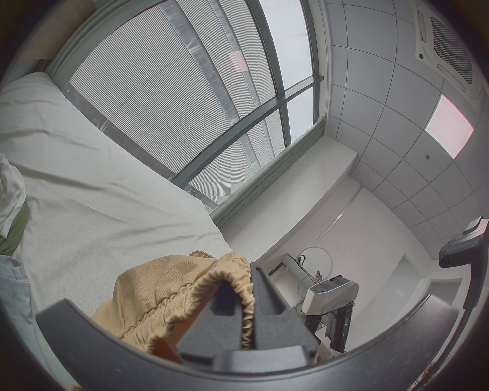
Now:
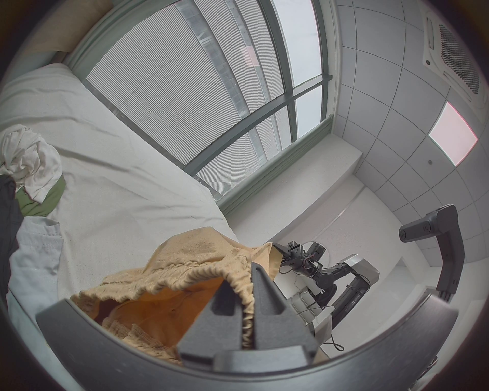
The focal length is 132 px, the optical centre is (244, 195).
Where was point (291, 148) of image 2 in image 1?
[285, 152]
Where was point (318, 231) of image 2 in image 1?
[318, 235]
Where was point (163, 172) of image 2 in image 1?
[147, 187]
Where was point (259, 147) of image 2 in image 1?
[252, 154]
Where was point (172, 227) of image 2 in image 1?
[157, 255]
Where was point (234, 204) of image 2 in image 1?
[229, 214]
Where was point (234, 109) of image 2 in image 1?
[224, 116]
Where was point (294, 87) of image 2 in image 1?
[285, 89]
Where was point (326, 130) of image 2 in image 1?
[319, 132]
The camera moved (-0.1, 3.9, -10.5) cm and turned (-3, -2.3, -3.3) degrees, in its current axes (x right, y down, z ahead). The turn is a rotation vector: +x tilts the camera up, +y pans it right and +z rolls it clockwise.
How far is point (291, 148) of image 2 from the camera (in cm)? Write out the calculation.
Match in image 1: (285, 152)
Lens distortion: small
With the camera's turn undone = (285, 152) rotated by (3, 2.3, 3.3) degrees = (294, 146)
Disparity in x = 294 - 291 = 3 px, too small to triangulate
Estimated depth ~ 200.1 cm
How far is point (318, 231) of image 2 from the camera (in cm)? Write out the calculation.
Match in image 1: (318, 235)
Lens distortion: too large to triangulate
Estimated depth ~ 242.9 cm
